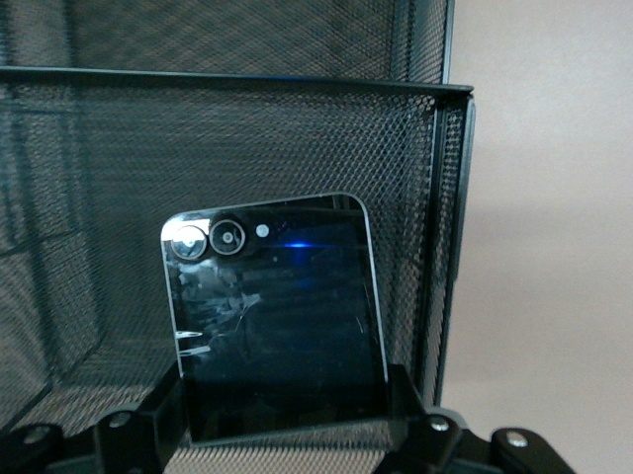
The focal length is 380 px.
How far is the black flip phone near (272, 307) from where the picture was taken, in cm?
Approximately 13.4 cm.
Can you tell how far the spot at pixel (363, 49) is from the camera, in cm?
Approximately 28.5 cm.
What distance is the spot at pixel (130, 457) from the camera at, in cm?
Approximately 9.2 cm.
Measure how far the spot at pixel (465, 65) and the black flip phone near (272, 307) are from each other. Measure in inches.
Approximately 10.2 in.
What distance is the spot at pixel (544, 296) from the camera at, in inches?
Approximately 13.3 in.
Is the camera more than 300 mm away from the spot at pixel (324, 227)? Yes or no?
No.
